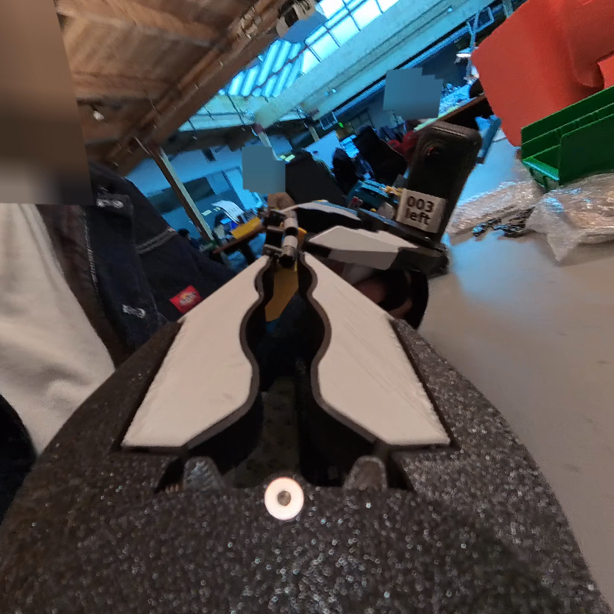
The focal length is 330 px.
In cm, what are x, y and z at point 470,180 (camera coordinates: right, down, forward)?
(42.2, -33.3, 86.1)

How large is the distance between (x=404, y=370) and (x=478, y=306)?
327 millimetres

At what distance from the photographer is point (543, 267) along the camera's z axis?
0.371 metres

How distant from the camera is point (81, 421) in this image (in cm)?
6.6

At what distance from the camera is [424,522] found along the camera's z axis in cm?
5.2

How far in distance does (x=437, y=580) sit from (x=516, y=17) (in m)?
0.798

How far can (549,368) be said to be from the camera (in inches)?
10.09

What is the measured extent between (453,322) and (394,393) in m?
0.315

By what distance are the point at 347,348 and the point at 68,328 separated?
0.931 ft

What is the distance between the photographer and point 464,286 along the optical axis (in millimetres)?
417

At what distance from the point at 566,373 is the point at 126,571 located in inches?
11.39

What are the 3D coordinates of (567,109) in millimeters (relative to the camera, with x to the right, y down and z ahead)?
(416, -321, 534)

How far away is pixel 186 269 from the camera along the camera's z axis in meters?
0.397

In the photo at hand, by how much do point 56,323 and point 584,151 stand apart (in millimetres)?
593

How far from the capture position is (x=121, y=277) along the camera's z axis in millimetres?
307

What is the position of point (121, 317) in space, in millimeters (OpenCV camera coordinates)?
(-170, 9, 287)

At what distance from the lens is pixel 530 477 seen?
6.2 cm

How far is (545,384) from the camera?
0.246 meters
